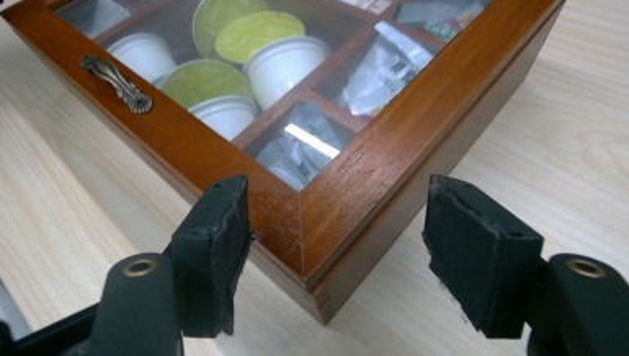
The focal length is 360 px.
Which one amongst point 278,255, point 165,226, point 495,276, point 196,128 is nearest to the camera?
point 495,276

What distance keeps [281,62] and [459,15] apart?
0.094 meters

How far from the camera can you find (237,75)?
0.174 m

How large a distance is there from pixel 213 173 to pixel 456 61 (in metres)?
0.110

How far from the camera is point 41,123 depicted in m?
0.243

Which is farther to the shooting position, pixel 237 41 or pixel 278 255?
pixel 237 41

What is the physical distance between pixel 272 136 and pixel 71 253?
0.436 feet

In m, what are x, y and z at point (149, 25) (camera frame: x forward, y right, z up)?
(0.207, -0.098, 0.091)

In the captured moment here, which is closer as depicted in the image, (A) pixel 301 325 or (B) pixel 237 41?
(A) pixel 301 325

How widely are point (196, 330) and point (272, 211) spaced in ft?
0.168

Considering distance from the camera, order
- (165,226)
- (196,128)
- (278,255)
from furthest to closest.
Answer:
1. (165,226)
2. (196,128)
3. (278,255)

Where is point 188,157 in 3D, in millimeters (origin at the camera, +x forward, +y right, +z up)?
(134, -48, 8)

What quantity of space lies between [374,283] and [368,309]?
12mm

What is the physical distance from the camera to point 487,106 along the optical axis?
0.561ft

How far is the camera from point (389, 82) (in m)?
0.163

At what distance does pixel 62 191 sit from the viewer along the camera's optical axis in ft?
0.684

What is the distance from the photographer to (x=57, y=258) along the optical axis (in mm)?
185

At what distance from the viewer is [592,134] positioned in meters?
0.196

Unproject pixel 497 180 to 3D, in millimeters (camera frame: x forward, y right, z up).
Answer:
(186, 95, -1)

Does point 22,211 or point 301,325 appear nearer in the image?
point 301,325

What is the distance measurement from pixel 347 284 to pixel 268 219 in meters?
0.046

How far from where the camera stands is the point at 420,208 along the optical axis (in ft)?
0.575

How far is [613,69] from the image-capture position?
221mm
